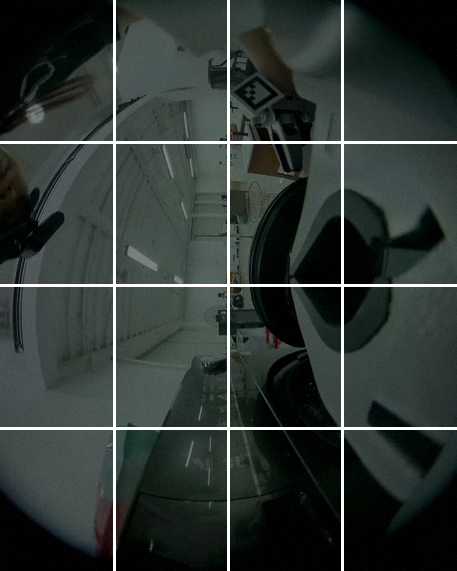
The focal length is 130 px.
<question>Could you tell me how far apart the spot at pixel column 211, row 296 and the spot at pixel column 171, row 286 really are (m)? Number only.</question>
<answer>1.56</answer>
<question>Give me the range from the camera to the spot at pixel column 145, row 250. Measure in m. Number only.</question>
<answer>2.99</answer>
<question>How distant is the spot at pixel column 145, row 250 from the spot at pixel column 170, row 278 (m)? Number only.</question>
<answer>1.89</answer>
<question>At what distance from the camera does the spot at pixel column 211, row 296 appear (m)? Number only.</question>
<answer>5.29</answer>
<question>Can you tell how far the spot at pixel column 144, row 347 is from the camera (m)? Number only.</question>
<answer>2.41</answer>
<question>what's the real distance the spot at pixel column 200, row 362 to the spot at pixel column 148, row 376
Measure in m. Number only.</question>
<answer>1.62</answer>
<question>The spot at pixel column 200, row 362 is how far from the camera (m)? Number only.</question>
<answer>0.30</answer>
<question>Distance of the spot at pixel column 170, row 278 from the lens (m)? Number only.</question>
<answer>4.76</answer>
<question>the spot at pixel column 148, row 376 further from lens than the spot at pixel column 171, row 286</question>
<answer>No</answer>
